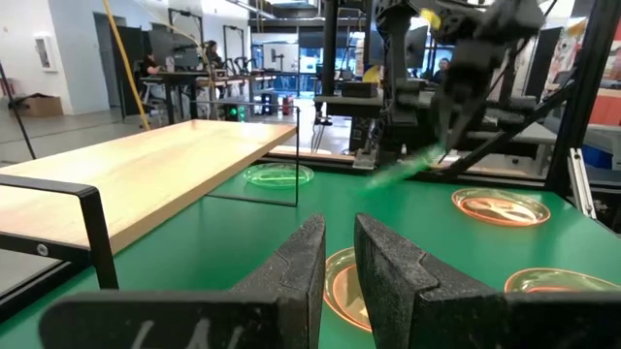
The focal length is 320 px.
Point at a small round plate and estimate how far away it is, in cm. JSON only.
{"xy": [499, 207], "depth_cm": 59.7}
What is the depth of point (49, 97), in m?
4.851
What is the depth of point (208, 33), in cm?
429.6
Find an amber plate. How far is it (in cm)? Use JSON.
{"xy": [536, 279], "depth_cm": 38.6}
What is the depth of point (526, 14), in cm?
38.2
